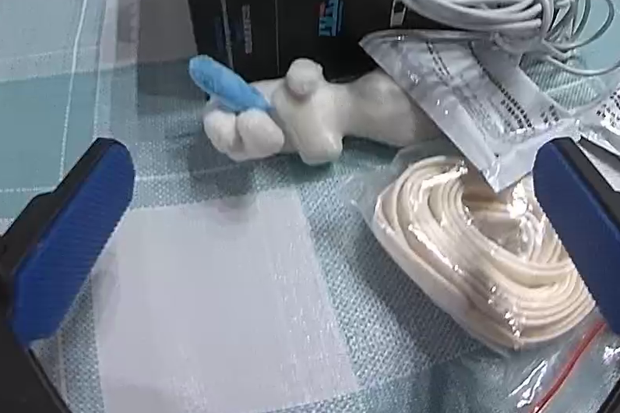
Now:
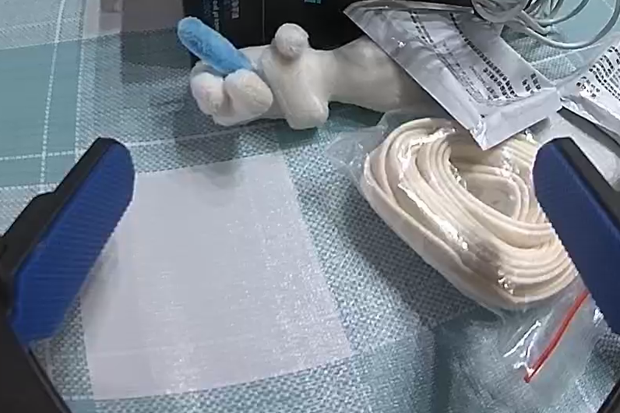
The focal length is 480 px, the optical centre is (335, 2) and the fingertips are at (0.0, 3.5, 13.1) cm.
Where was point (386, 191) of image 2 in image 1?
[396, 231]
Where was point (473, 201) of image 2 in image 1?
[484, 242]
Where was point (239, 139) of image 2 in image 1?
[253, 172]
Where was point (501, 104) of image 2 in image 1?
[517, 139]
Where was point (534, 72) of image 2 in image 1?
[552, 103]
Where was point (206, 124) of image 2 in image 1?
[220, 158]
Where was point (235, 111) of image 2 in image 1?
[247, 151]
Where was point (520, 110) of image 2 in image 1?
[536, 146]
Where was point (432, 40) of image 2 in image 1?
[449, 72]
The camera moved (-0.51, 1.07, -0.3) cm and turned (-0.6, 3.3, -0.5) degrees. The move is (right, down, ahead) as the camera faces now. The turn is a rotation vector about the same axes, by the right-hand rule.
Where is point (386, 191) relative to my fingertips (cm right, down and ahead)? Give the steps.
In image 1: (396, 231)
Lens distortion: too large to triangulate
Depth ~ 13.4 cm
Right of the camera ~ 1.5 cm
Down from the camera ~ 5.6 cm
Offset = (right, down, depth) - fingertips = (1.5, 5.6, 13.4) - (0.0, 3.5, 13.1) = (1.5, 2.1, 0.3) cm
Between the fingers? no
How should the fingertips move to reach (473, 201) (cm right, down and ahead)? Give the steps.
In image 1: (484, 242)
Lens distortion: too large to triangulate
Depth ~ 13.1 cm
Right of the camera ~ 4.1 cm
Down from the camera ~ 6.0 cm
Offset = (right, down, depth) - fingertips = (4.1, 6.0, 13.1) - (0.0, 3.5, 13.1) = (4.1, 2.5, 0.0) cm
Between the fingers? no
